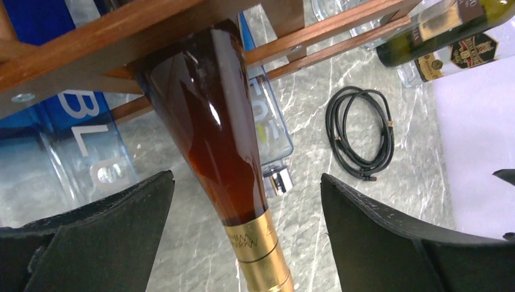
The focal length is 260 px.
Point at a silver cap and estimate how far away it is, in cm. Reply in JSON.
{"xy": [277, 180], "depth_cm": 24.6}
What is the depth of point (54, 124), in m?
0.143
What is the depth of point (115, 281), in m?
0.089
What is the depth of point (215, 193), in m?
0.150
